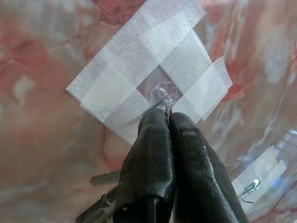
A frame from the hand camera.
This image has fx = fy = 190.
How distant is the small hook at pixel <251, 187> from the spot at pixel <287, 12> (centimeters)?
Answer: 21.4
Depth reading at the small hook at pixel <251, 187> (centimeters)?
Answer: 25.7
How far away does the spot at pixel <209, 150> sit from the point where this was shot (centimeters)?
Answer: 6.5
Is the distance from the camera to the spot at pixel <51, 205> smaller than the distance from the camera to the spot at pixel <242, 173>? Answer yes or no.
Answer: Yes.
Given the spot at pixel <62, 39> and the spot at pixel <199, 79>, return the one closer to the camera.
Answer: spot at pixel <62, 39>
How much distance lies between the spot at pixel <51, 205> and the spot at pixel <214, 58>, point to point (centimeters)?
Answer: 16.5
